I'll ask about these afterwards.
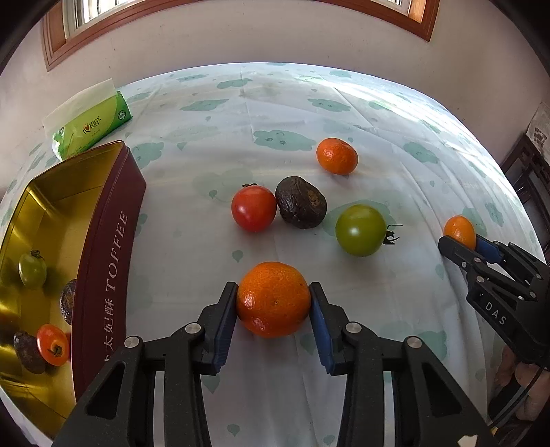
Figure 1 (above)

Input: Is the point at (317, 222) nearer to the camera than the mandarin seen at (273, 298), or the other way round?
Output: mandarin seen at (273, 298)
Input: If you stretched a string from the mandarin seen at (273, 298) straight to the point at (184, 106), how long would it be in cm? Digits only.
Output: 30.4
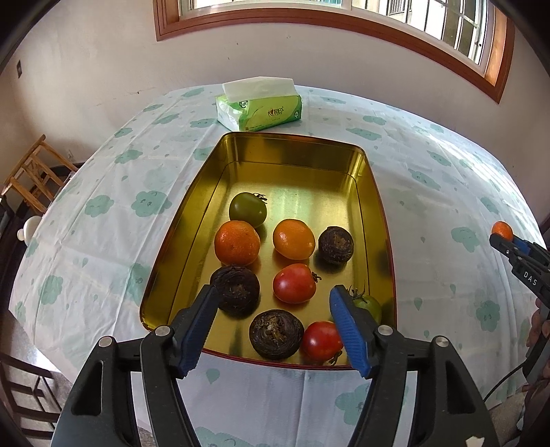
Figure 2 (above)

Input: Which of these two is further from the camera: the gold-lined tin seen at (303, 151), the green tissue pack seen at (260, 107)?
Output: green tissue pack
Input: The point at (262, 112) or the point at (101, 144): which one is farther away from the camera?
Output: point at (101, 144)
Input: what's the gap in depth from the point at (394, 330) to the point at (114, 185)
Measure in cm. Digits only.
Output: 19.0
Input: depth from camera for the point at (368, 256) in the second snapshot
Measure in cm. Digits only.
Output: 19.5
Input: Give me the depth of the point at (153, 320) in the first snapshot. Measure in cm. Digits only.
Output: 11.4
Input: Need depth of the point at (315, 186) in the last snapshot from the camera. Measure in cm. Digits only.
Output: 25.5
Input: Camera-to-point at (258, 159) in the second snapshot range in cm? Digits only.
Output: 27.1
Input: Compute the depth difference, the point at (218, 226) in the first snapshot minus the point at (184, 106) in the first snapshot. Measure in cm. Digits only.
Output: -10.3
